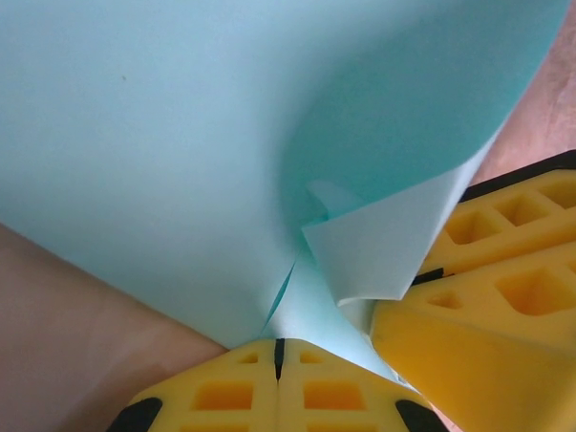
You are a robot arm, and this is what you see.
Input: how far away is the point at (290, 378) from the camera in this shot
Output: 2.8 in
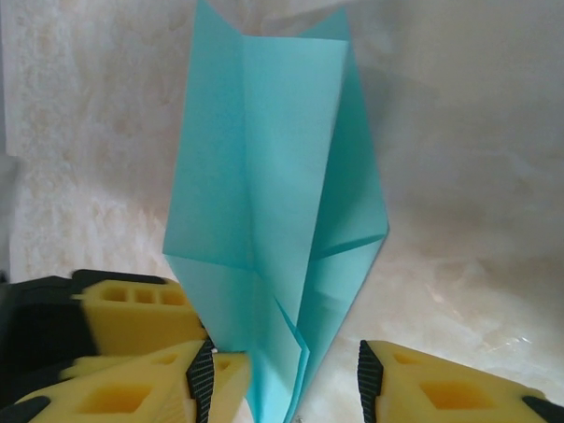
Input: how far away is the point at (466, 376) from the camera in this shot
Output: 2.7 in
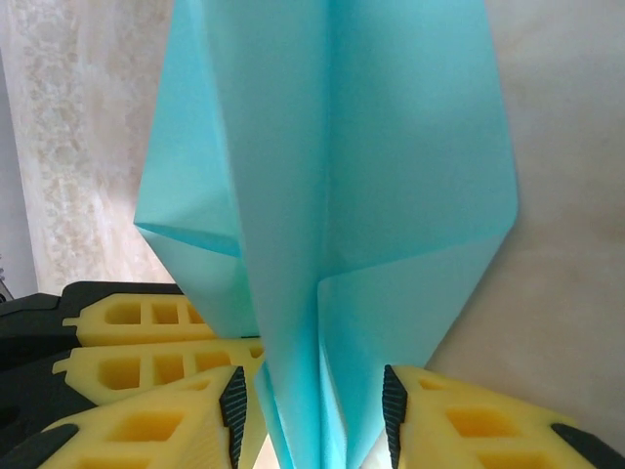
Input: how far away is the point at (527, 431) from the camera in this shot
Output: 2.4 in
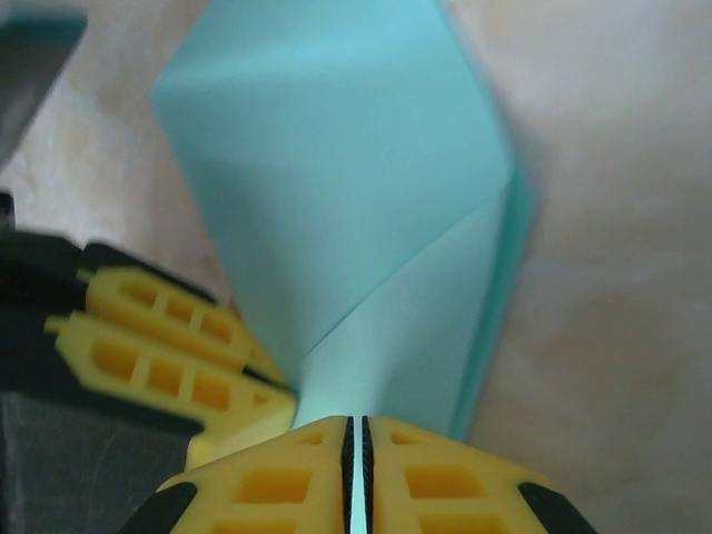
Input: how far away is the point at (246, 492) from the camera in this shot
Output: 2.7 in
